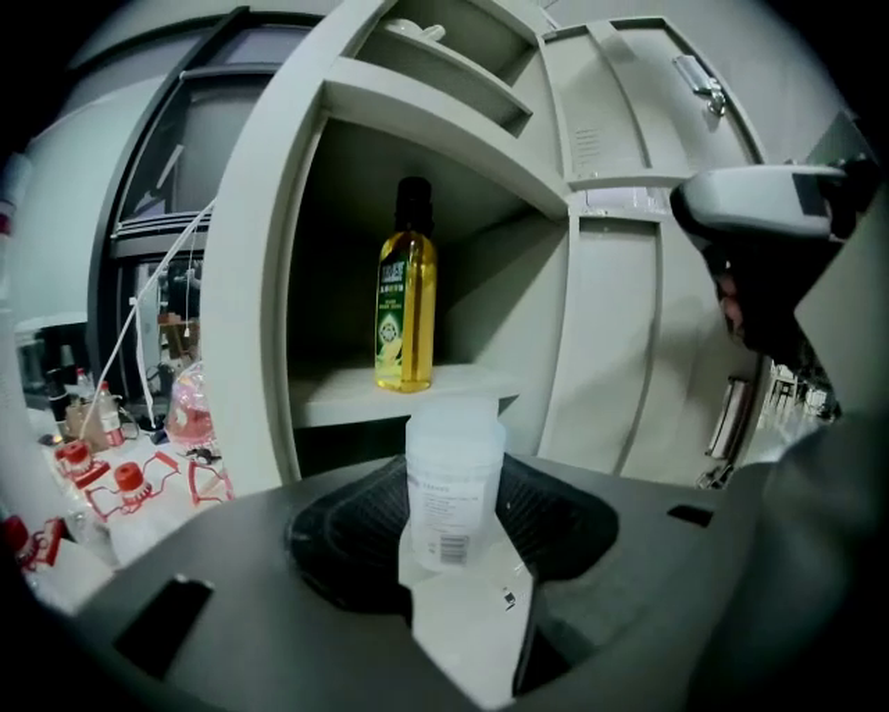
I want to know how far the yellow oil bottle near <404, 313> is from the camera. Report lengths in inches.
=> ~7.0 inches
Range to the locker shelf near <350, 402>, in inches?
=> ~6.2 inches
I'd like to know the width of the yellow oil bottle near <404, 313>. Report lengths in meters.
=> ~0.056 meters
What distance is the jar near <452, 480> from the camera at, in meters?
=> ~0.076 meters
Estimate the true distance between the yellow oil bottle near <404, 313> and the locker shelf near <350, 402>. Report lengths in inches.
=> ~3.4 inches
